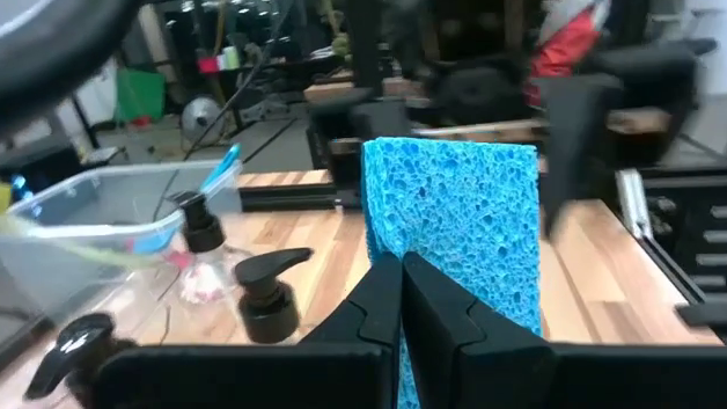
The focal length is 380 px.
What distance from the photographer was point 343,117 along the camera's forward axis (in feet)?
0.704

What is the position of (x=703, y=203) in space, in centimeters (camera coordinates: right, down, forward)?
(49.7, -0.2, 53.7)

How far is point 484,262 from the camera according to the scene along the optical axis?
0.114 meters

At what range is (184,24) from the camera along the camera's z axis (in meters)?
4.355

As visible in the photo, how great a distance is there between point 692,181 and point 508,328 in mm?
666

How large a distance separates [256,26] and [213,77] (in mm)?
763

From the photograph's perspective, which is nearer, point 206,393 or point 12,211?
point 206,393

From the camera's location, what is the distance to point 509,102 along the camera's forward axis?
194 mm

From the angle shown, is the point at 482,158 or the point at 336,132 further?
the point at 336,132

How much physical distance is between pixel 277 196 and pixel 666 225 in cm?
64.7

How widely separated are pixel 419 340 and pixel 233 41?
4803mm

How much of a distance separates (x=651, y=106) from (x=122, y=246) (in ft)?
1.425

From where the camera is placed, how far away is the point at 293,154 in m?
3.460

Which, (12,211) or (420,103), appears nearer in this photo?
(420,103)

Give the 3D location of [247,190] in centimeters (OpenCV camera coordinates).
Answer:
(-23.3, -2.8, 75.2)

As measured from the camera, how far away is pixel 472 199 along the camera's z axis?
4.60 inches

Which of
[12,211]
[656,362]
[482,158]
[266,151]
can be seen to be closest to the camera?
[656,362]

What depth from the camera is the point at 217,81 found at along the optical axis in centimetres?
414.8

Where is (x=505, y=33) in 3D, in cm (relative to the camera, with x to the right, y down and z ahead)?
(7.3, -8.8, 19.2)

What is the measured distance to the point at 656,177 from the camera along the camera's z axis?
1.856 ft

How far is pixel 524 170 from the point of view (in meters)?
0.121

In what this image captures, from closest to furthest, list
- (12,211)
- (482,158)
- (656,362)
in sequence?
(656,362) < (482,158) < (12,211)

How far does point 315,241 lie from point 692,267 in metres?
0.590
